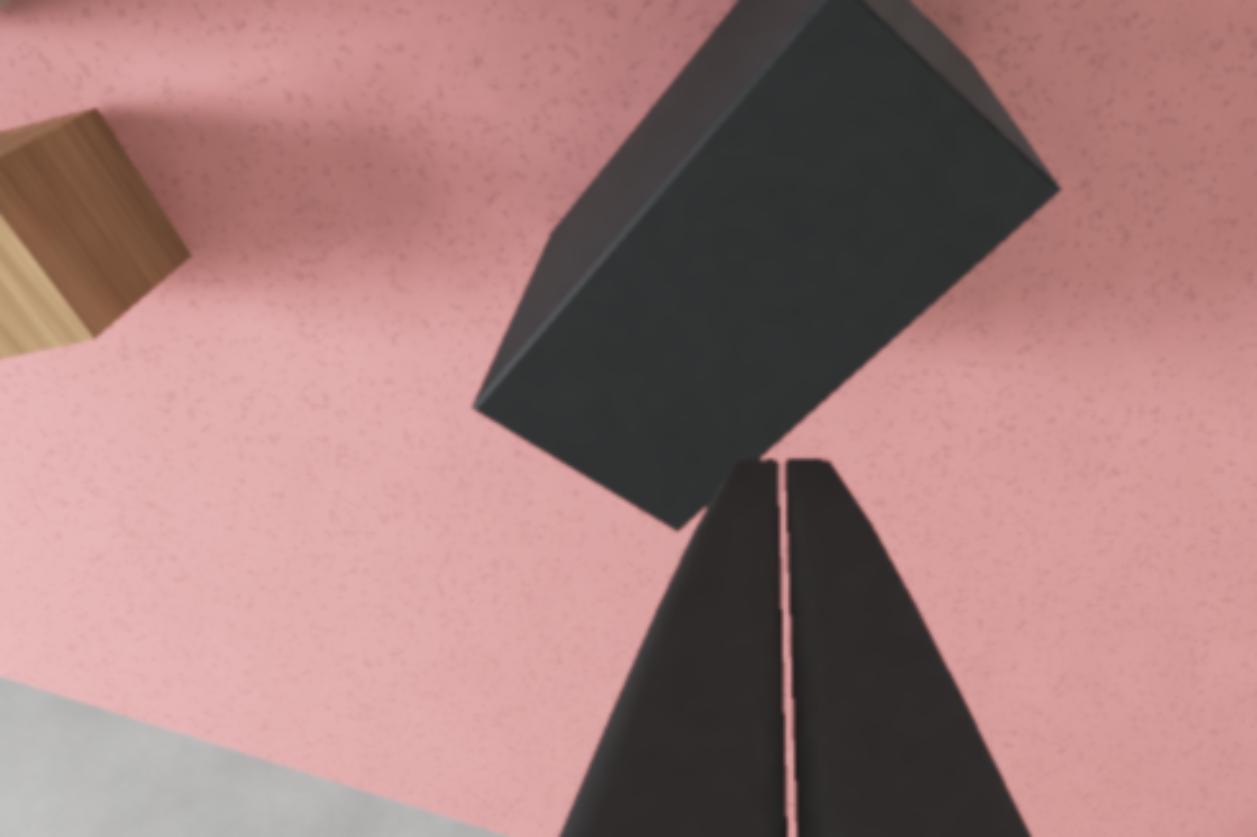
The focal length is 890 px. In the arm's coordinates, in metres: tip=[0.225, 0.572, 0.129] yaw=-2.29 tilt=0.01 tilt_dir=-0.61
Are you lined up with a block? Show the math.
Block: at (44, 239)
Where the gripper would land: (779, 358)
Offset right in the picture ≈ -0.154 m
Offset up in the picture ≈ 0.009 m
Picture right, in the arm's axes = (cos(yaw), sin(yaw)) = (cos(-2.29), sin(-2.29)) = (-0.659, -0.752)
Picture up, in the arm's axes = (-sin(yaw), cos(yaw)) = (0.752, -0.659)
Move = offset right * picture right + offset up * picture up = -0.154 * (-0.659, -0.752) + 0.009 * (0.752, -0.659) = (0.108, 0.110) m
New position = tip + move = (0.225, 0.572) + (0.108, 0.110) = (0.333, 0.682) m
Distance to move = sqrt(0.108^2 + 0.110^2) = 0.154 m
Lined up (within 0.02 m)? 0.154 >= 0.02, so no
